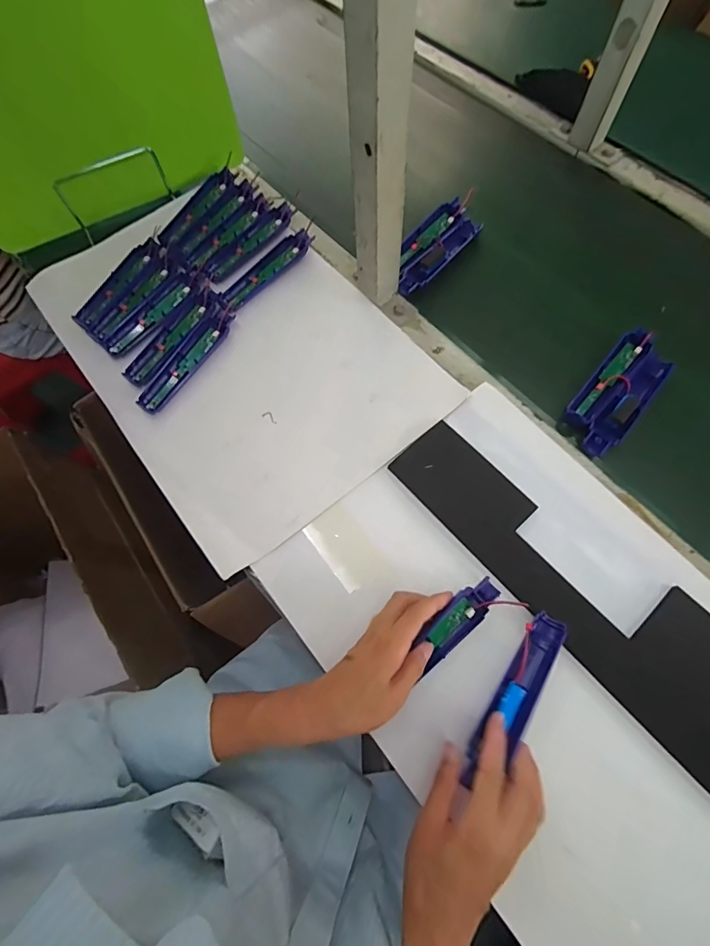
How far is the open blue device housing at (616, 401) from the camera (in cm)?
52.1
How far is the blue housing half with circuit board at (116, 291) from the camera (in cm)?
59.0
